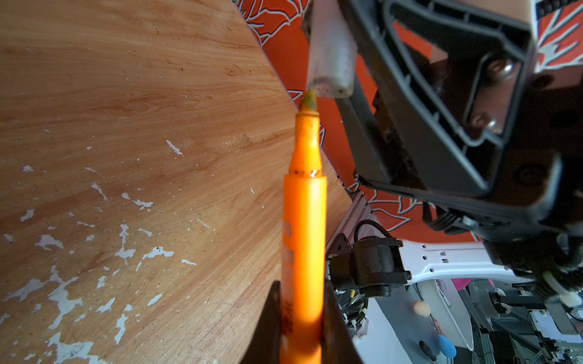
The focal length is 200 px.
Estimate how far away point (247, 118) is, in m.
0.446
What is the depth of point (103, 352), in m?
0.189
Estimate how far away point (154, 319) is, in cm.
22.1
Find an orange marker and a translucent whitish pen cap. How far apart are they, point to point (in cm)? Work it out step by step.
Orange marker: pixel (304, 181), depth: about 6.5 cm
Translucent whitish pen cap: pixel (332, 44), depth: about 6.2 cm
Gap across the image: about 4.0 cm
Depth gap = 6.5 - 6.2 = 0.3 cm
Straight-line distance = sqrt(gap across the image^2 + depth gap^2) = sqrt(4.0^2 + 0.3^2) = 4.0 cm
